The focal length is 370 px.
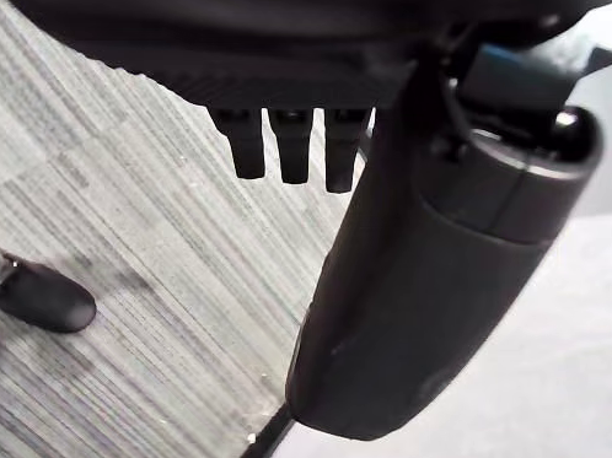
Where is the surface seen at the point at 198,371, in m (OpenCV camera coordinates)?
(-0.172, 0.230, 0.599)

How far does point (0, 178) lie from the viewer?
0.508 meters

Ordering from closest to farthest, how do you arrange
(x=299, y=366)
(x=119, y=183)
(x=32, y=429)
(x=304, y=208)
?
1. (x=299, y=366)
2. (x=32, y=429)
3. (x=119, y=183)
4. (x=304, y=208)

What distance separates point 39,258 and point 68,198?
3.57 inches

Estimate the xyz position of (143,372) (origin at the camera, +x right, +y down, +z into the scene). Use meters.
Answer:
(-0.241, 0.214, 0.557)

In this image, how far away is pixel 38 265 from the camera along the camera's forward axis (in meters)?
0.505

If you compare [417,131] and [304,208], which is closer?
[417,131]

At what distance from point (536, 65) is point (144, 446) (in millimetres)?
655

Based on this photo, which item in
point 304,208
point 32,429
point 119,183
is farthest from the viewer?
point 304,208

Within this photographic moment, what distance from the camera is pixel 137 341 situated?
560 millimetres

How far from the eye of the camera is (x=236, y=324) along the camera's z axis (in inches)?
25.46

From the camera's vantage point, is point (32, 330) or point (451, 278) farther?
point (32, 330)

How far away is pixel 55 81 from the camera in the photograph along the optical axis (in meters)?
0.561

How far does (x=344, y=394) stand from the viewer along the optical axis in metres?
0.090

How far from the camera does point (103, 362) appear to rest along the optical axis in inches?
21.01

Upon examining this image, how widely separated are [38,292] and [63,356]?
9.5 cm

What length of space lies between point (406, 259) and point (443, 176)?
1.7 cm

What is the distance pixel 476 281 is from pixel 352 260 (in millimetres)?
24

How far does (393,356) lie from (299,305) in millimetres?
657

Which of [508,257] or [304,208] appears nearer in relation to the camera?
[508,257]

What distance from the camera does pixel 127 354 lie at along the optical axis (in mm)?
551

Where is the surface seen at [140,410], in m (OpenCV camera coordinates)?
(-0.241, 0.267, 0.547)

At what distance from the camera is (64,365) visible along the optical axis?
51.0cm
